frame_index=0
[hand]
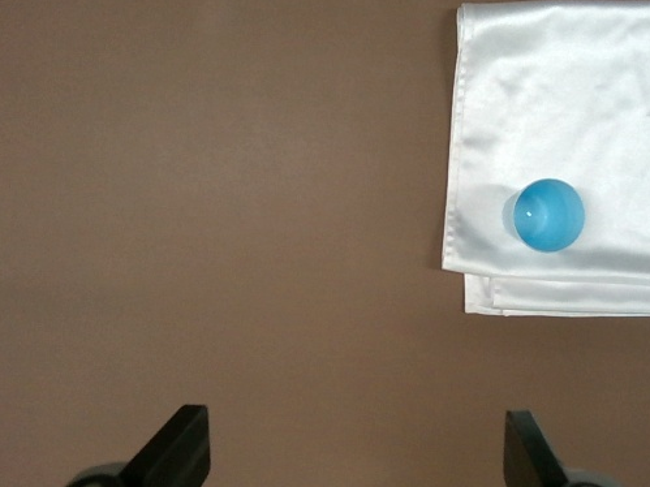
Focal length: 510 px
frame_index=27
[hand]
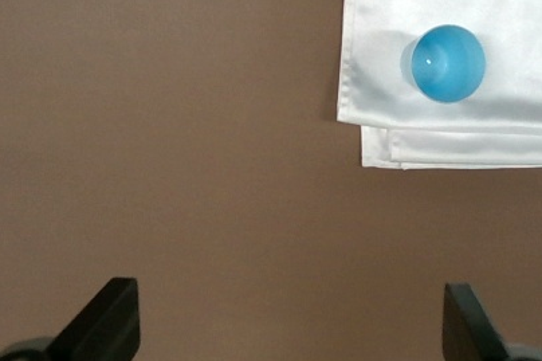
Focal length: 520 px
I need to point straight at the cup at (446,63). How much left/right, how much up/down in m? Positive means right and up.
[0.129, 0.077]
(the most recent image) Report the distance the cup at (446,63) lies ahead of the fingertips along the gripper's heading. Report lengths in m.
0.355
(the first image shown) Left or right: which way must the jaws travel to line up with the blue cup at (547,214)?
right
